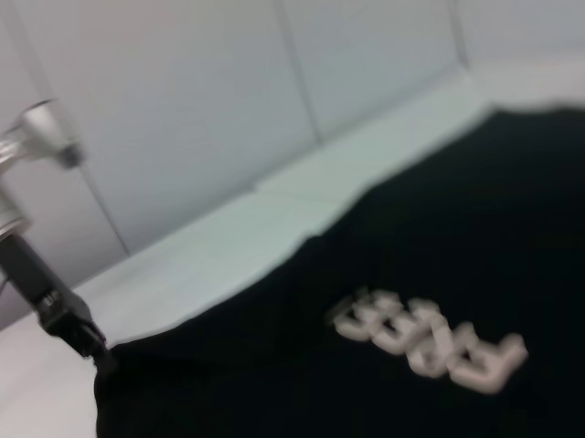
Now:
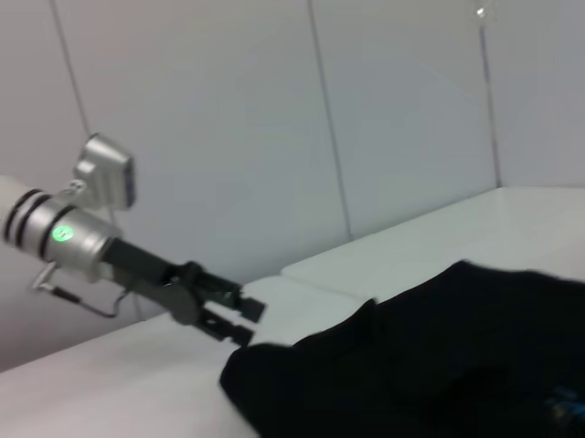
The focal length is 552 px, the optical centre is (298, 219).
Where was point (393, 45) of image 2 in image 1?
out of view
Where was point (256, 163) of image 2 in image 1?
[207, 80]
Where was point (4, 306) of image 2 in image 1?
out of view
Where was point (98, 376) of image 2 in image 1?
[98, 311]
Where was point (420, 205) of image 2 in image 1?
[380, 91]
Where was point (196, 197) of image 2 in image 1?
[155, 126]
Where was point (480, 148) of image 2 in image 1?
[431, 20]
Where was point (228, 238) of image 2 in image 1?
[195, 160]
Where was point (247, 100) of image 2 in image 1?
[183, 15]
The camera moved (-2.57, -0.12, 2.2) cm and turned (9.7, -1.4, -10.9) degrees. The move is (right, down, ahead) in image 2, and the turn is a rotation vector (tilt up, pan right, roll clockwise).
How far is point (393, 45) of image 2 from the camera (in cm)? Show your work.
In image 1: out of view, so can't triangulate
Estimated depth ≈ 104.3 cm
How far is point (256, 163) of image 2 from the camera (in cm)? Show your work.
In image 1: (207, 80)
Lens distortion: small
Corrected for the turn = (207, 80) rotated by (-9.7, 1.4, 10.9) degrees = (242, 163)
Disparity in x = 242 − 256 = -14 px
Pixels from centre = 242 − 298 = -56 px
Depth = (focal length × move right − pixels from centre × move ahead) / disparity = (552 × (-2.57) − (-56) × 2.2) / (-14) = (-1418.64 − (-123.2)) / (-14) = -1295.44 / (-14) = 92.5 cm
